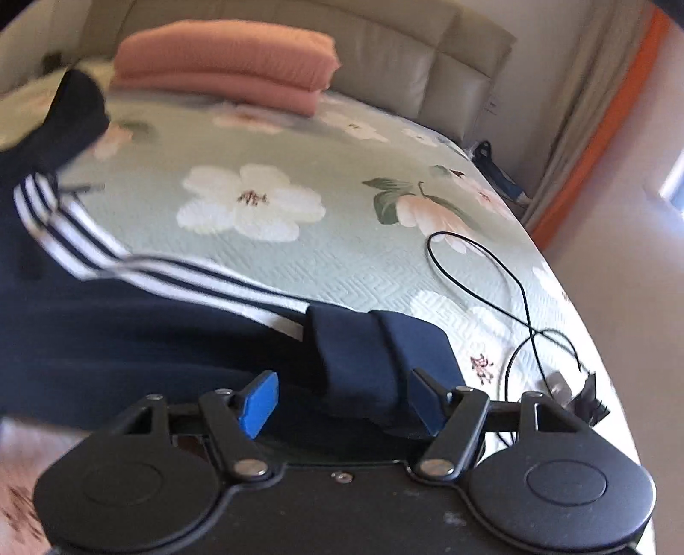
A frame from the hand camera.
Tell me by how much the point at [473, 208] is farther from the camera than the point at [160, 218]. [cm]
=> 35.9
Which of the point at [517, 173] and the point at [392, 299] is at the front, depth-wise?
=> point at [392, 299]
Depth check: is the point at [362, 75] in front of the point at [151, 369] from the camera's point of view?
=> No.
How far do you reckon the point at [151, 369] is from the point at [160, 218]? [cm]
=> 19.0
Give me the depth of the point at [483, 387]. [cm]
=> 28.9
